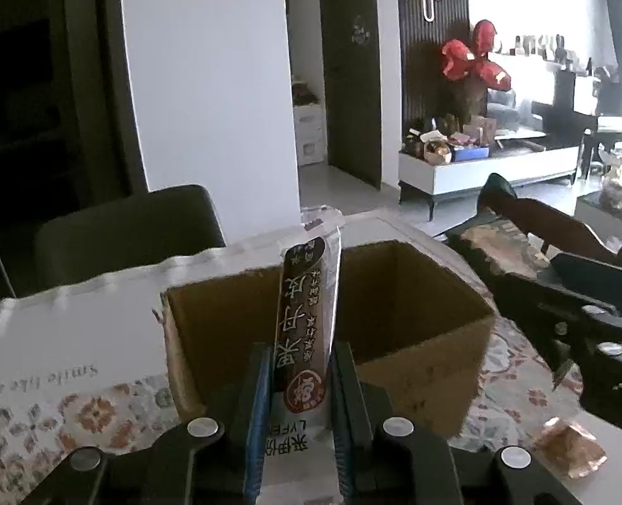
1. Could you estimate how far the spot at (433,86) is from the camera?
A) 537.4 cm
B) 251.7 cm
B
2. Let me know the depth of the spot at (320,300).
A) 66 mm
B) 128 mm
B
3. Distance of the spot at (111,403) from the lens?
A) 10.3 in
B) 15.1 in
B
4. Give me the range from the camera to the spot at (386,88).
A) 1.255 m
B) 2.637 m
B
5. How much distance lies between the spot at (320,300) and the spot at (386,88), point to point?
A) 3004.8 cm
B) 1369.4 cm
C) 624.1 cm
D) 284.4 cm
D
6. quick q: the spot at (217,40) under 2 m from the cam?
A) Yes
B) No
A
